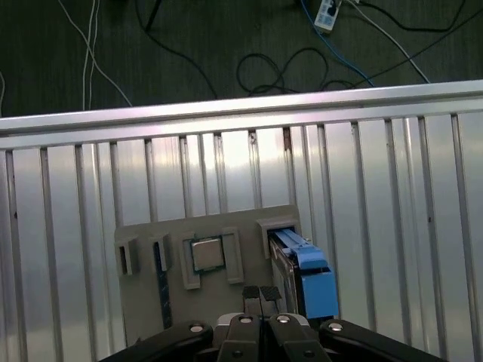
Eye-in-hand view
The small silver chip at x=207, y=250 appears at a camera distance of 32.2 cm.
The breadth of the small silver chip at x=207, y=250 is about 3.1 cm.
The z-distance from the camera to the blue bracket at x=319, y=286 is 18.2 cm.
